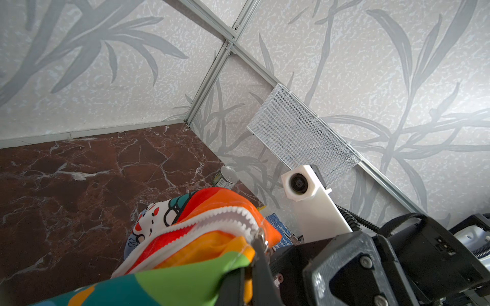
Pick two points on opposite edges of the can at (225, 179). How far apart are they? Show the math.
Physical span ≈ 6.7 cm
Edge pixels: (217, 173), (234, 185)
Span in the image = √((234 - 217)² + (185 - 173)²) = 21 px
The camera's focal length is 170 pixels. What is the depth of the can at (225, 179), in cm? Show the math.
Distance from the camera = focal length × physical span / span in the image = 170 × 6.7 / 21 = 54.2 cm
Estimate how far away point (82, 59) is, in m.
0.359
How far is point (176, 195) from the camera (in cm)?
47.9
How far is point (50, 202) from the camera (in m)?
0.306
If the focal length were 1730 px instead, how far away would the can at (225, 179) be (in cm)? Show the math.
Distance from the camera = focal length × physical span / span in the image = 1730 × 6.7 / 21 = 552.0 cm
